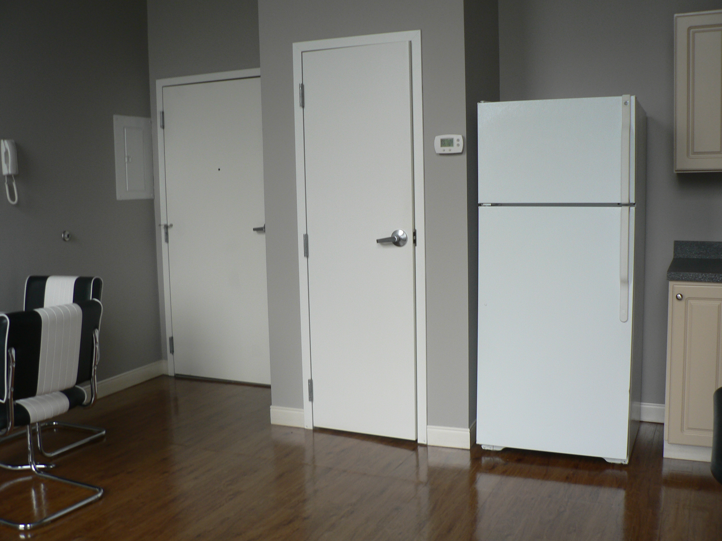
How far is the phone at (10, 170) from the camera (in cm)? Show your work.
Edges: (7, 139), (13, 204)
True size across the view ≈ 35.7 cm
Size in pixels = √((13 - 7)² + (204 - 139)²) = 65 px
Focal length ≈ 750 px
Depth = focal length × true size / size in pixels = 750 × 35.7 / 65 = 411.9 cm
